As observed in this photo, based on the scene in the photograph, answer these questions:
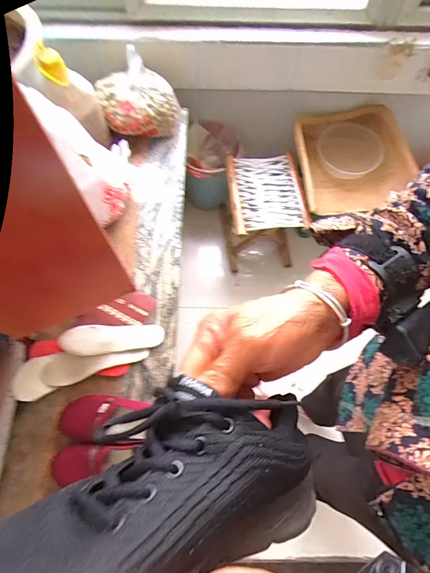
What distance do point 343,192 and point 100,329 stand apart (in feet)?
3.17

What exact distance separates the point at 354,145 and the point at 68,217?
48.58 inches

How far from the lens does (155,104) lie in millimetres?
916

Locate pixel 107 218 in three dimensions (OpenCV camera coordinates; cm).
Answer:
(-26.3, -16.7, 80.5)

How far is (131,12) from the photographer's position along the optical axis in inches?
35.21

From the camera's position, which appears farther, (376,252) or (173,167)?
(173,167)

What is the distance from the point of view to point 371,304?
0.819 feet

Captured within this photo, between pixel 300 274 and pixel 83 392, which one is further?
pixel 300 274

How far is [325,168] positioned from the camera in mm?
1191

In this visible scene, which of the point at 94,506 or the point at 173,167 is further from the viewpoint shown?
the point at 173,167

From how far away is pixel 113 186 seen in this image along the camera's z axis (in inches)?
31.69

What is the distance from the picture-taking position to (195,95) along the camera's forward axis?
3.734 ft

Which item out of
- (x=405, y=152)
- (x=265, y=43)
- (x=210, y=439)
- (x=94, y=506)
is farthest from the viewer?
(x=405, y=152)

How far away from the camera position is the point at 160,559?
0.13 m

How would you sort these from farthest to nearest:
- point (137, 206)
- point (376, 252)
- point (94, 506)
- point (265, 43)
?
point (265, 43)
point (137, 206)
point (376, 252)
point (94, 506)

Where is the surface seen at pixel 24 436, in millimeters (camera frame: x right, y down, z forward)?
(-395, 312, 684)

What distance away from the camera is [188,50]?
101.6cm

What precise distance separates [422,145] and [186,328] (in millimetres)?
1181

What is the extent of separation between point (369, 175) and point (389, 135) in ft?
0.66

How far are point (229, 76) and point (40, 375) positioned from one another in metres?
1.04

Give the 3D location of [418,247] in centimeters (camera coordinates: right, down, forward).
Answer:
(16.5, -3.2, 26.7)

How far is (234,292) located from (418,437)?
110.0 centimetres

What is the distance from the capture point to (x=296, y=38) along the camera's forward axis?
3.402 ft
